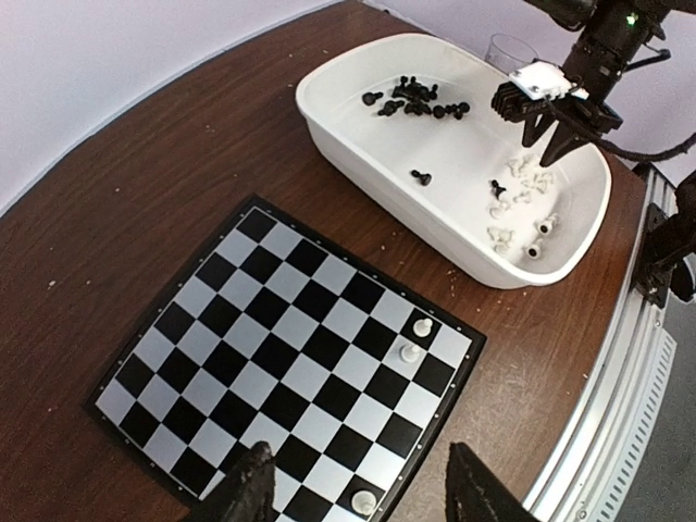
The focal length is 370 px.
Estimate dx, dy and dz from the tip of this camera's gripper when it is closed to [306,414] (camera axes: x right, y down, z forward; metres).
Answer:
(-0.044, 0.066, 0.195)

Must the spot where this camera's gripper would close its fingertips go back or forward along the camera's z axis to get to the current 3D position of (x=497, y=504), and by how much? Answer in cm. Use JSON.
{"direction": "back", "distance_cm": 3.2}

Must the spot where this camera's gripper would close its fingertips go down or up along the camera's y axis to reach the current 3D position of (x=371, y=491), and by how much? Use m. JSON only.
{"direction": "down", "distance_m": 0.128}

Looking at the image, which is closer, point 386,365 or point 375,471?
point 375,471

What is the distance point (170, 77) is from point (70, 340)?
1.407 feet

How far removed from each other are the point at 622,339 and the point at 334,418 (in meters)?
0.359

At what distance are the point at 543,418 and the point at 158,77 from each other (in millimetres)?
705

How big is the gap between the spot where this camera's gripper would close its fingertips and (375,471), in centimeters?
21.4

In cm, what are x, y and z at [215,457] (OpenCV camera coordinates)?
(-11.8, 15.4, 26.3)

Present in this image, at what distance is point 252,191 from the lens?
0.393 meters

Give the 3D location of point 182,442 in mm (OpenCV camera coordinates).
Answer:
(-149, 144, 263)

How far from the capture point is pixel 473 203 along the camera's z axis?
418 millimetres

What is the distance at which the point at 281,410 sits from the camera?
287mm

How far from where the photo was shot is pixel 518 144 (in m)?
0.471

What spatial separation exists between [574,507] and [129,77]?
799mm

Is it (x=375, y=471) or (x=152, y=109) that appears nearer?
(x=375, y=471)

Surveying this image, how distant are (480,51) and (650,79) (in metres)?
0.339

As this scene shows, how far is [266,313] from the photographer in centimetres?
32.1

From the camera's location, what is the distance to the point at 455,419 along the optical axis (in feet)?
1.034

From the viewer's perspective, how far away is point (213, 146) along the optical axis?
417 millimetres

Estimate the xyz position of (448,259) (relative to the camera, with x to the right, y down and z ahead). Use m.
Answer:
(0.094, -0.013, 0.373)

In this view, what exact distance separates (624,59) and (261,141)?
1.366 feet

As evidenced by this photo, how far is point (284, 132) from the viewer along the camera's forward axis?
1.435ft

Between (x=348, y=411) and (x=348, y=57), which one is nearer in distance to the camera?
(x=348, y=411)

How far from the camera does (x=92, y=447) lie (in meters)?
0.258

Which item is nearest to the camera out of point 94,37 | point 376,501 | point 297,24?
point 376,501

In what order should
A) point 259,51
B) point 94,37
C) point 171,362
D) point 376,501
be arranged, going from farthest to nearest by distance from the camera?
point 259,51, point 94,37, point 171,362, point 376,501
